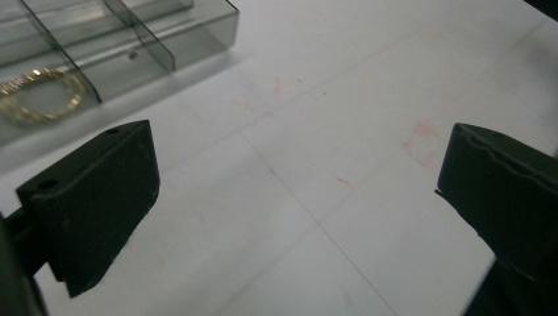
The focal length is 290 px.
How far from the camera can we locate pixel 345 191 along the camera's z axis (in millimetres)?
218

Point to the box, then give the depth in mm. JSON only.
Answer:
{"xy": [132, 40], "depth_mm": 241}

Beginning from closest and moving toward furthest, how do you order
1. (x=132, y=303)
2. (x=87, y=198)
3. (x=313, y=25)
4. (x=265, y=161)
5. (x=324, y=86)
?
(x=87, y=198) < (x=132, y=303) < (x=265, y=161) < (x=324, y=86) < (x=313, y=25)

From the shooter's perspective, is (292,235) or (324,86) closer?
(292,235)

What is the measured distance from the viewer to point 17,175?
0.17 m

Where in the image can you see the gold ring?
[38,95]

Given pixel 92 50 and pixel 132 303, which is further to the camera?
pixel 92 50

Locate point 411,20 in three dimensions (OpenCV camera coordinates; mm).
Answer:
(169, -176, 363)

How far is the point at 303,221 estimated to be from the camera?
0.650 ft

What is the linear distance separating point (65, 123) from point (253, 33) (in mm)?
179

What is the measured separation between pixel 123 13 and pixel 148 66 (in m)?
0.07

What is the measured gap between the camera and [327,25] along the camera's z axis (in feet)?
1.04

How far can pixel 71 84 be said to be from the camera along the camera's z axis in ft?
0.68

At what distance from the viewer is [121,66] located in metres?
0.23

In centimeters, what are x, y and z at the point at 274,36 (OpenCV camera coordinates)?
(-0.5, -12.3, 28.8)

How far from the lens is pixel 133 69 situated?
0.23 metres

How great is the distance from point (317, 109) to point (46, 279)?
0.21 m

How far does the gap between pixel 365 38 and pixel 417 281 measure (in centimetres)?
25.2

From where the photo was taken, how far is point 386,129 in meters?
0.26
